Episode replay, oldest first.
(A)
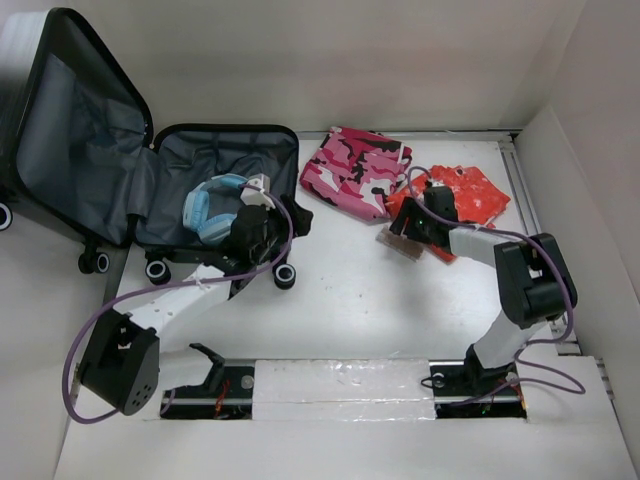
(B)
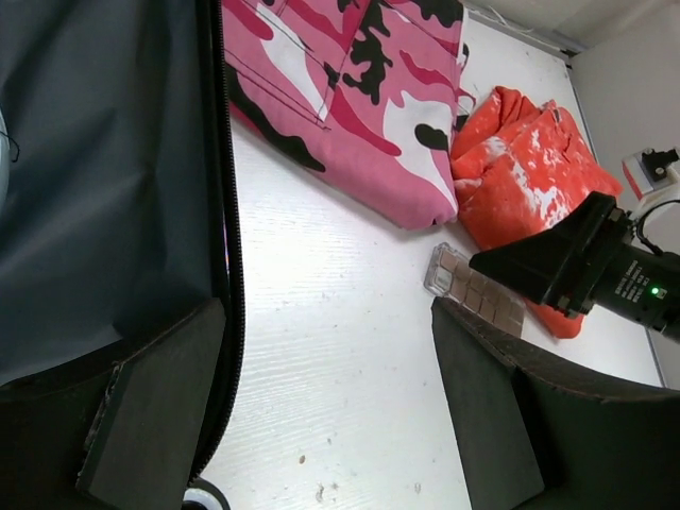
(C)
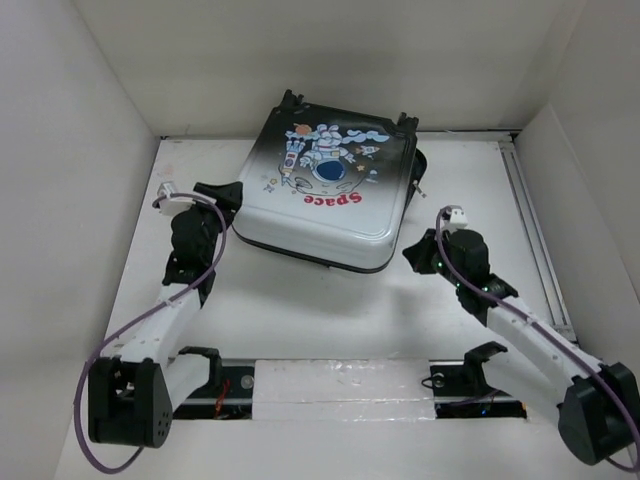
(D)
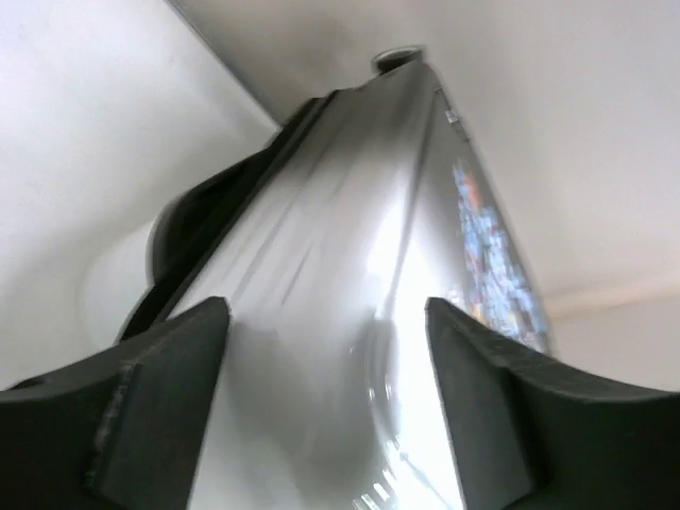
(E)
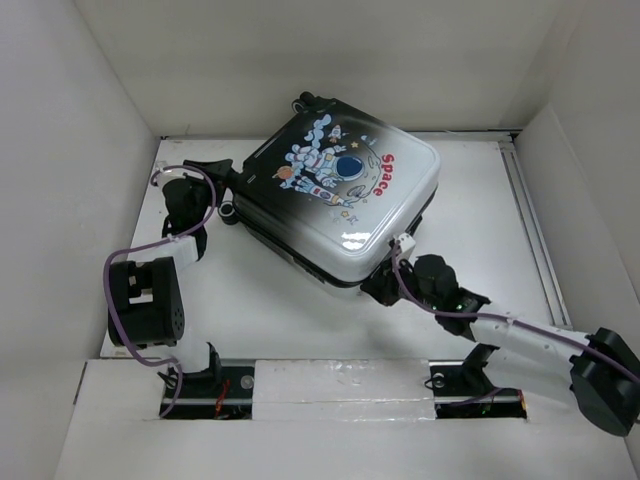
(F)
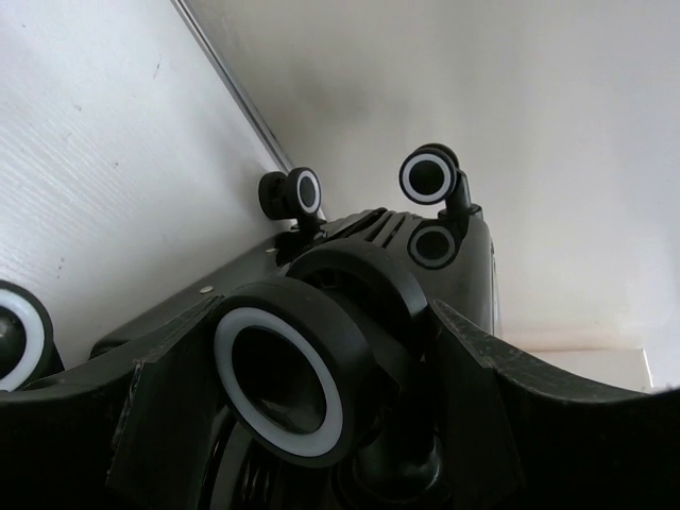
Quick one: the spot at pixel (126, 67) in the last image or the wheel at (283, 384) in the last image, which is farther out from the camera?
The spot at pixel (126, 67) in the last image
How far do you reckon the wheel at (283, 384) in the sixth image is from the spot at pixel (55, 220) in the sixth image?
20.5 cm
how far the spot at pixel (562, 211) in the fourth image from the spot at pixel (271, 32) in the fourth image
54.3 cm
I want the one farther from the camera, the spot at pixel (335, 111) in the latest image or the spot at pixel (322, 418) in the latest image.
The spot at pixel (335, 111) in the latest image
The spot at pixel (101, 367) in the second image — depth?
8.3 cm
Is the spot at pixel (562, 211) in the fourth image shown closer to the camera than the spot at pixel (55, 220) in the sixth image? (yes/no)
No
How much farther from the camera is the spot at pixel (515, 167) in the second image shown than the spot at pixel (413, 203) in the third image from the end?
24.6 cm
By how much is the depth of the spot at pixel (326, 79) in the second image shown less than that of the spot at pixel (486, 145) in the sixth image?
13.8 cm
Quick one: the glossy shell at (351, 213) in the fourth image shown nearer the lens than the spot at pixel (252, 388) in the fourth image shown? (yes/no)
No
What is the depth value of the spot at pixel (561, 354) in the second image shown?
48.3 cm
